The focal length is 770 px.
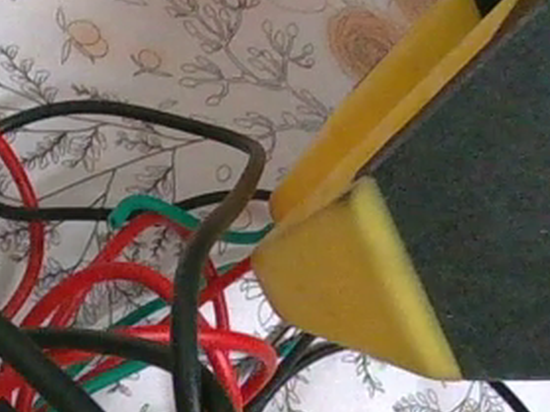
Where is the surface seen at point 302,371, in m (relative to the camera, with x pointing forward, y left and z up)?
(0.206, -0.007, -0.045)

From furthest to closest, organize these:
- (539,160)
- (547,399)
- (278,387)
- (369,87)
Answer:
1. (547,399)
2. (278,387)
3. (369,87)
4. (539,160)

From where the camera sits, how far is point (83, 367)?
0.575 ft

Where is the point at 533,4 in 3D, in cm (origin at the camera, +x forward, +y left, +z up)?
(10.2, -3.2, 2.4)

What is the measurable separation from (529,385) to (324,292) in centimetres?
14.4

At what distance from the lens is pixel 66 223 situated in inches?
7.65

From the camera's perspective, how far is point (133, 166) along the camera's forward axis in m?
0.213

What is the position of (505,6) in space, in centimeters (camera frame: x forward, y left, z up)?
(11.5, -3.2, 2.7)

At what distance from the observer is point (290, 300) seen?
0.436 feet

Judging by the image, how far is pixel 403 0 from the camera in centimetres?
30.8

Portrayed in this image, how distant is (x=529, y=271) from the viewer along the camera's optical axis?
0.109m

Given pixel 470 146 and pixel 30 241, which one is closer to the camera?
pixel 470 146

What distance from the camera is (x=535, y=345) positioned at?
0.370 ft

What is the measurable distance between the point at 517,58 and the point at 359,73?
0.176 meters

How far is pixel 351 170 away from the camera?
0.118m

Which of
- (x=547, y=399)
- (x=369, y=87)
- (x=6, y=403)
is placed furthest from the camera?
(x=547, y=399)

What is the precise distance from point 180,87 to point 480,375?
0.479 ft

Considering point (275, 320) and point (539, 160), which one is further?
point (275, 320)

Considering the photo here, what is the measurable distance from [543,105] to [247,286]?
4.78 inches

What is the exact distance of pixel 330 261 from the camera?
11.9cm

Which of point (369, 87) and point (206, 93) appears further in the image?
point (206, 93)
